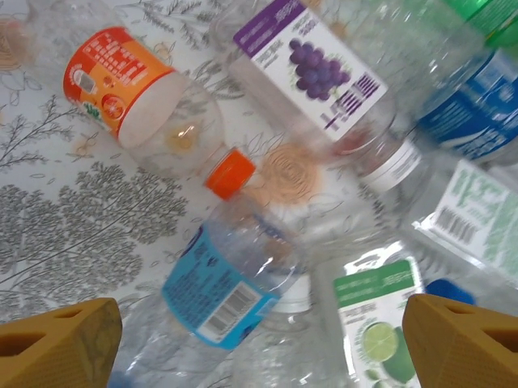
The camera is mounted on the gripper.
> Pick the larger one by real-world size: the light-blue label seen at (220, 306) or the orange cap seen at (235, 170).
The light-blue label
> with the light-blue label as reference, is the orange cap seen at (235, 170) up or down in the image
Up
